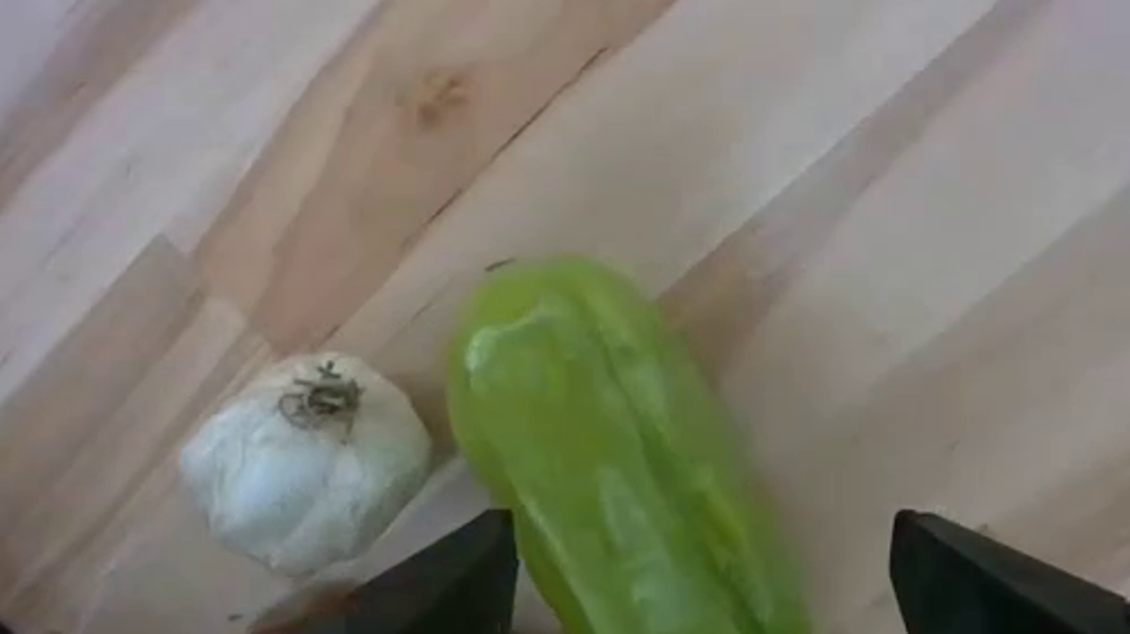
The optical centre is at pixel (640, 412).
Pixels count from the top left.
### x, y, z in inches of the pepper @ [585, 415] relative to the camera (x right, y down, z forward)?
[-0.4, 0.0, 5.1]

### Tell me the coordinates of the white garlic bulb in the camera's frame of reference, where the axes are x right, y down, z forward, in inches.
[-2.4, 0.4, 5.3]

